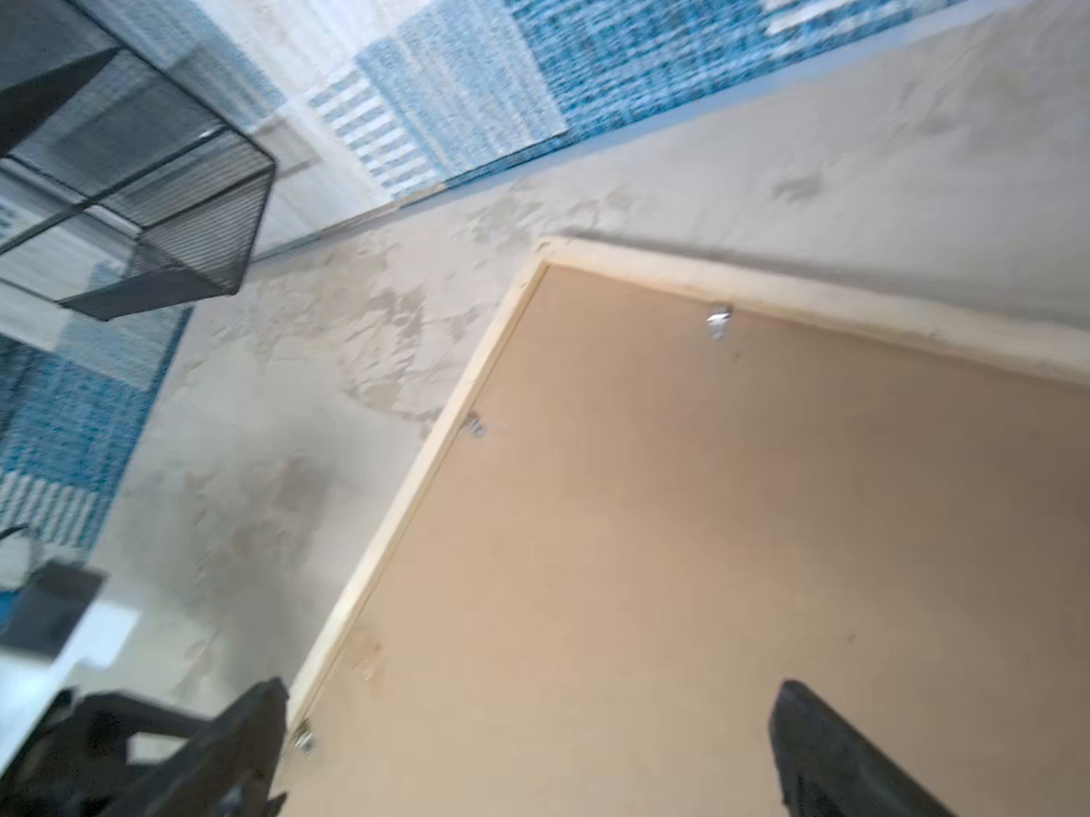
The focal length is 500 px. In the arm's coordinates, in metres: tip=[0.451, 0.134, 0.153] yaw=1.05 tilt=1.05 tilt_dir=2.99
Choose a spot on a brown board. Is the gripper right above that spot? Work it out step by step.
Brown board: at (940, 537)
Going straight down, the gripper lands at: (701, 712)
Gap right in the picture ≈ 0.093 m
Gap up in the picture ≈ 0.051 m
Picture right, in the arm's axes = (cos(yaw), sin(yaw)) = (cos(1.05), sin(1.05)) = (0.498, 0.867)
Picture up, in the arm's axes = (-sin(yaw), cos(yaw)) = (-0.867, 0.498)
Move = gap right × picture right + gap up × picture up = 0.093 × (0.498, 0.867) + 0.051 × (-0.867, 0.498) = (0.002, 0.106) m
New position = tip + move = (0.451, 0.134) + (0.002, 0.106) = (0.453, 0.240) m
Length of the move = √(0.002² + 0.106²) = 0.106 m
Lined up (within 0.02 m)? 0.106 ≥ 0.02, so no
